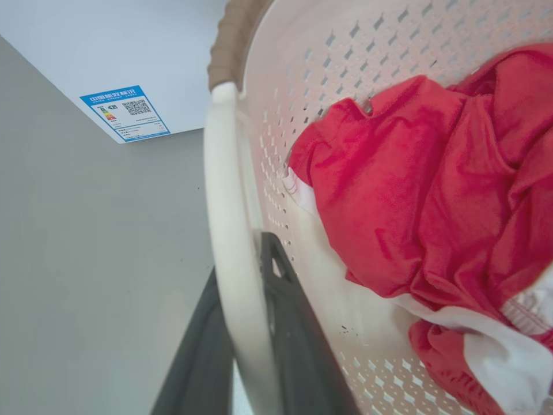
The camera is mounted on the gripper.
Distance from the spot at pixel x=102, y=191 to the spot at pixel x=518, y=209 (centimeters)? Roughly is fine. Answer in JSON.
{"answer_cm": 31}
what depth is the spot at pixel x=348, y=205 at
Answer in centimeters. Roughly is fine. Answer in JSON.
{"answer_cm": 19}
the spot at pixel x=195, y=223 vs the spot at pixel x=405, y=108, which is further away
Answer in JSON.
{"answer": "spot at pixel x=195, y=223"}
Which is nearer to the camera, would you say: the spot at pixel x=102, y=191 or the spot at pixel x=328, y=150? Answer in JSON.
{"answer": "spot at pixel x=328, y=150"}
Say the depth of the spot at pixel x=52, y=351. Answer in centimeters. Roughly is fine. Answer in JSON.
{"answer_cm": 23}
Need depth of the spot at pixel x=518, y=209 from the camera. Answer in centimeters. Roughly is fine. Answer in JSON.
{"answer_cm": 17}
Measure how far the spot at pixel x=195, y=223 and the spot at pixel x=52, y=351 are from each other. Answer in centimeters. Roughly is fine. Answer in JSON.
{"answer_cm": 16}
